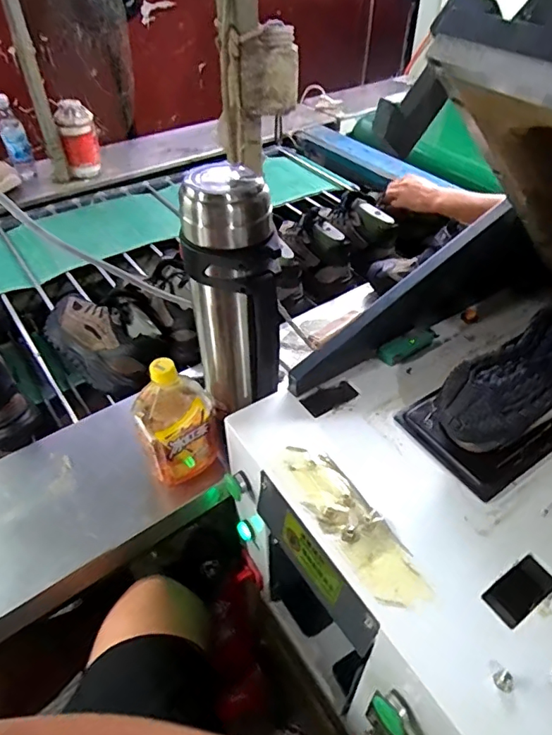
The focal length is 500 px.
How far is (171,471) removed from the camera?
72.4 centimetres

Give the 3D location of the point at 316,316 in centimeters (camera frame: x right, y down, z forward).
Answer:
(8.9, -11.1, 108.5)

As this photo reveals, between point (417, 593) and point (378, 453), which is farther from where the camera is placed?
point (378, 453)

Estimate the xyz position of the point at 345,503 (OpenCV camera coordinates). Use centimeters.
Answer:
(7.7, 15.0, 54.8)

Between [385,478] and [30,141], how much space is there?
1.586m

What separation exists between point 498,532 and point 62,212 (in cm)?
147.2

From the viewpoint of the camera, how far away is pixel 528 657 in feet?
1.437

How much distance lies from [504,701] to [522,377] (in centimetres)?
32.0

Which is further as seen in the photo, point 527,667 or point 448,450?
point 448,450

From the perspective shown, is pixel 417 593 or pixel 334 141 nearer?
pixel 417 593

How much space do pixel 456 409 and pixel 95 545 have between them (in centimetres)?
50.4

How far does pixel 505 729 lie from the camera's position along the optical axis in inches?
15.84

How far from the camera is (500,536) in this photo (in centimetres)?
52.0

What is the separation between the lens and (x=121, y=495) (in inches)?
28.91

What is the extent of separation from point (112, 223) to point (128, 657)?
3.691 ft

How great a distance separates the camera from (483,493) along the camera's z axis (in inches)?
21.82

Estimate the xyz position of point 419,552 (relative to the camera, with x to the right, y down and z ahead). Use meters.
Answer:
(0.148, 0.191, 0.511)

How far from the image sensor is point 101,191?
5.415 ft

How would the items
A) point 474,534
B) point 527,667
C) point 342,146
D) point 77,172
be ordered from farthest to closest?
point 342,146, point 77,172, point 474,534, point 527,667

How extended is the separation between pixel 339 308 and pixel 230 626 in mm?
746

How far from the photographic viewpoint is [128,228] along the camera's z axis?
1386 mm

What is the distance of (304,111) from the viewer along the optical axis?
195.9cm

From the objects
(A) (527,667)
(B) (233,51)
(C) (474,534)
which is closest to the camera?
(A) (527,667)
